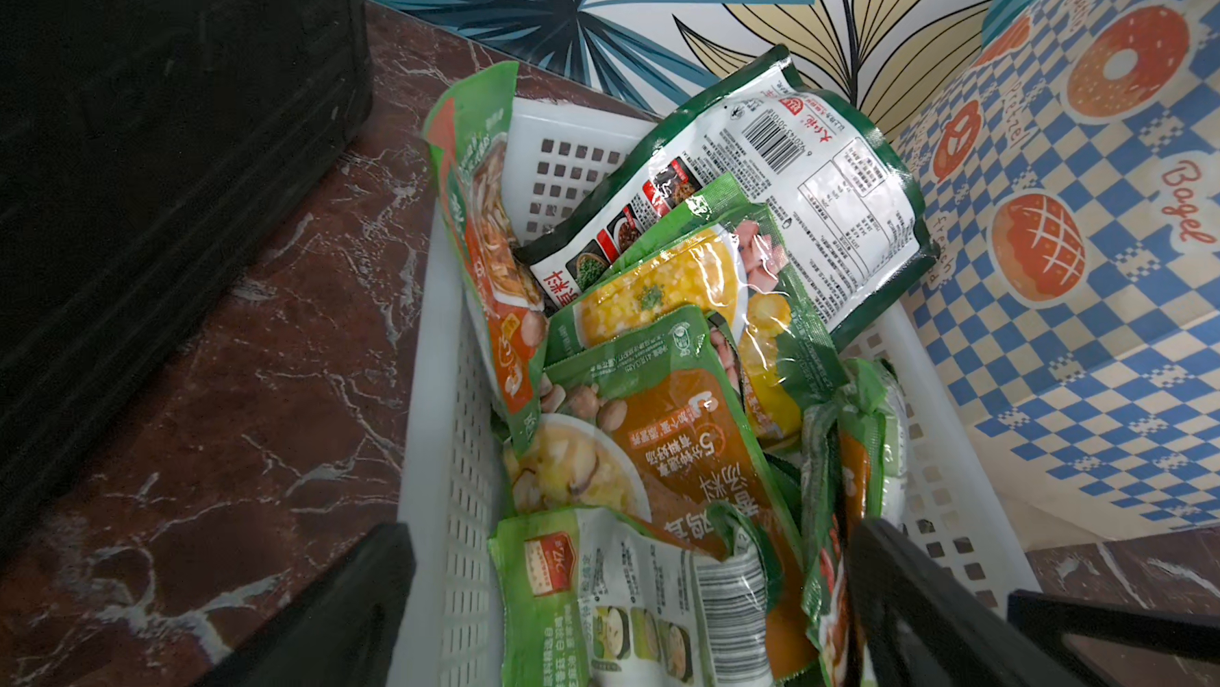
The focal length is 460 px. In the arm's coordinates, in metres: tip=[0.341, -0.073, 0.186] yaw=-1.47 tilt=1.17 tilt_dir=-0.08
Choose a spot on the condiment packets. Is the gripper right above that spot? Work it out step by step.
Condiment packets: pixel (683, 310)
Where the gripper would land: (495, 604)
Error right in the picture ~ 0.062 m
Error up in the picture ~ 0.115 m
Picture right, in the arm's axes = (cos(yaw), sin(yaw)) = (cos(-1.47), sin(-1.47)) = (0.101, -0.995)
Picture up, in the arm's axes = (-sin(yaw), cos(yaw)) = (0.995, 0.101)
Move = error right * picture right + error up * picture up = 0.062 * (0.101, -0.995) + 0.115 * (0.995, 0.101) = (0.121, -0.050) m
New position = tip + move = (0.341, -0.073) + (0.121, -0.050) = (0.462, -0.123) m
Length of the move = sqrt(0.121**2 + (-0.050)**2) = 0.131 m
Lined up (within 0.02 m)? 0.131 >= 0.02, so no
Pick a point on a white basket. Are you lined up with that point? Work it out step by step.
White basket: pixel (429, 310)
Where the gripper would land: (495, 604)
Error right in the picture ~ -0.055 m
Error up in the picture ~ 0.080 m
Picture right, in the arm's axes = (cos(yaw), sin(yaw)) = (cos(-1.47), sin(-1.47)) = (0.101, -0.995)
Picture up, in the arm's axes = (-sin(yaw), cos(yaw)) = (0.995, 0.101)
Move = error right * picture right + error up * picture up = -0.055 * (0.101, -0.995) + 0.080 * (0.995, 0.101) = (0.074, 0.063) m
New position = tip + move = (0.341, -0.073) + (0.074, 0.063) = (0.415, -0.010) m
Length of the move = sqrt(0.074**2 + 0.063**2) = 0.097 m
Lined up (within 0.02 m)? 0.097 >= 0.02, so no
